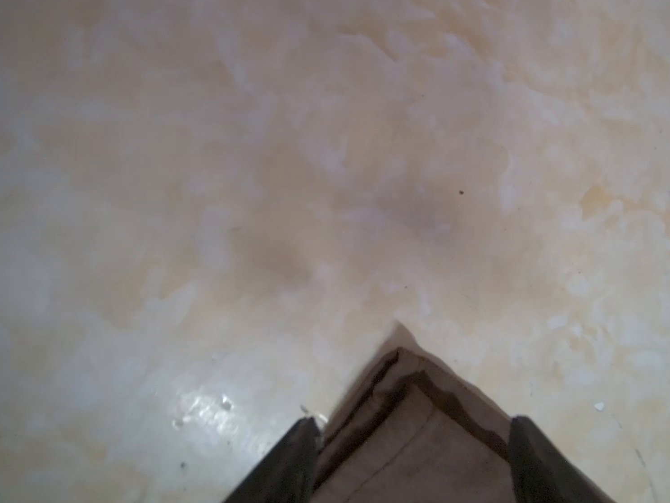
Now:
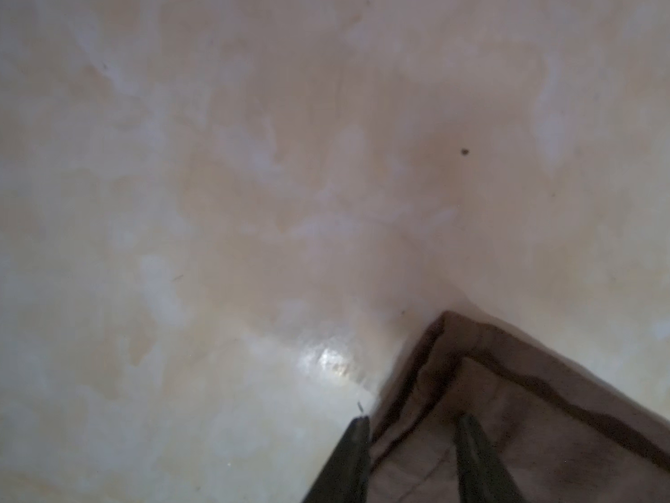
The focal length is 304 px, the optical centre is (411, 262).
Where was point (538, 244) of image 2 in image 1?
[493, 257]
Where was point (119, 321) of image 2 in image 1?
[161, 255]
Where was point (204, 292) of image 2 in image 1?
[254, 245]
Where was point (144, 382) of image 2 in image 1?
[163, 316]
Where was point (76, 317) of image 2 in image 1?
[114, 244]
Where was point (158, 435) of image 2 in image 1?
[158, 371]
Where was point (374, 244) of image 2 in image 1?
[396, 235]
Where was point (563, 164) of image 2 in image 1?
[511, 213]
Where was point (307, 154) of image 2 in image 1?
[364, 166]
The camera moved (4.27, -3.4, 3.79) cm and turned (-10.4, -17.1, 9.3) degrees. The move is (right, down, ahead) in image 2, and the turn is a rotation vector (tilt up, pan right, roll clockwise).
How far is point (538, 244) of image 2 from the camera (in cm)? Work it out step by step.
In image 1: (493, 257)
Lens distortion: small
Corrected for the turn = (493, 257) rotated by (10.4, 17.1, -9.3) degrees = (599, 172)
Shift in y = 172 − 244 = -72 px
Pixels from centre = 172 − 262 = -90 px
Depth = (focal length × move down − pixels from centre × move ahead) / shift = (304 × (-3.4) − (-90) × 3.79) / (-72) = (-1033.6 − (-341.1)) / (-72) = -692.5 / (-72) = 9.6 cm
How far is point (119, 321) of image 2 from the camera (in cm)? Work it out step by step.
In image 1: (161, 255)
Lens distortion: small
Corrected for the turn = (161, 255) rotated by (10.4, 17.1, -9.3) degrees = (282, 233)
Shift in x = 282 − 119 = 163 px
Pixels from centre = 282 − 411 = -129 px
Depth = (focal length × move right − pixels from centre × move ahead) / shift = (304 × 4.27 − (-129) × 3.79) / 163 = (1298.08 − (-488.91)) / 163 = 1786.99 / 163 = 11.0 cm
